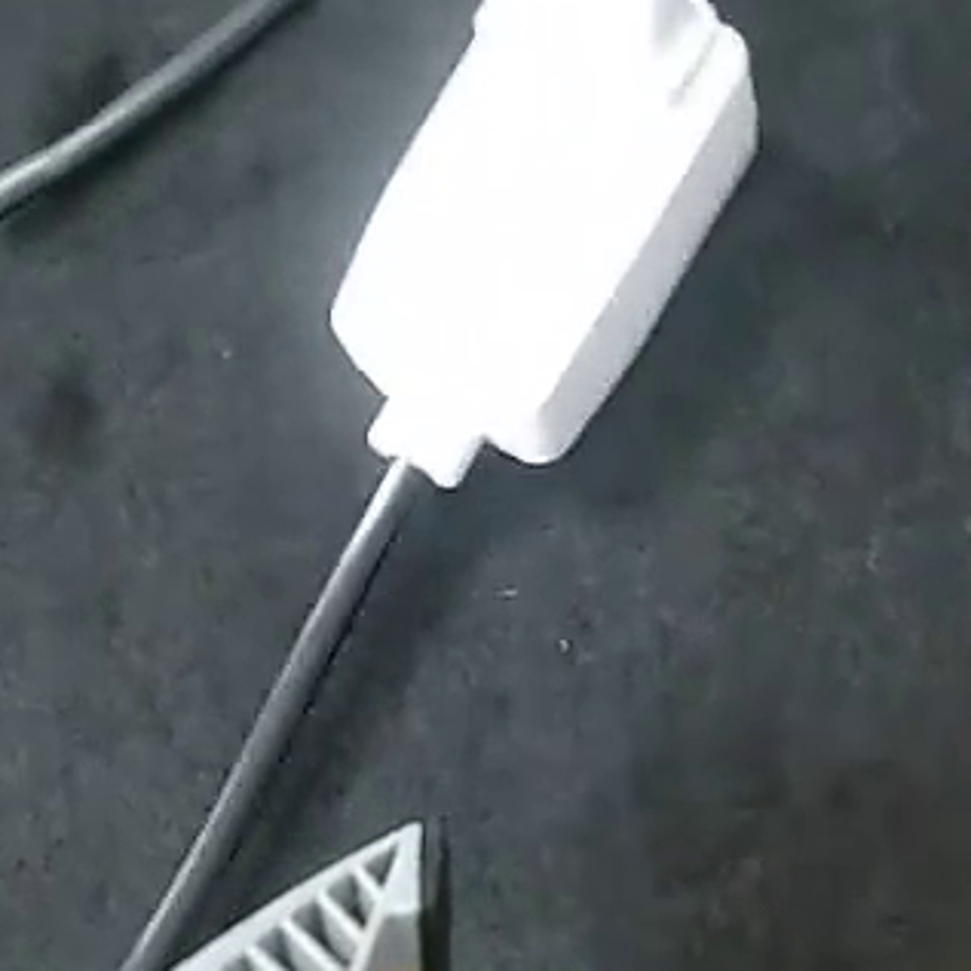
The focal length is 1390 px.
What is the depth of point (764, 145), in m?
0.164
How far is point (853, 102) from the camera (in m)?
0.162
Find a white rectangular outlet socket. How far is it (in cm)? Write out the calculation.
Position in the image: (552, 188)
Edges: (411, 143), (686, 263)
Size in pixels = √((686 − 411)² + (263 − 143)²) = 300 px
Real size ≈ 3.3 cm
Depth = focal length × real size ÷ size in pixels = 1390 × 3.3 ÷ 300 = 15.3 cm
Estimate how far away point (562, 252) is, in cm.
14.6
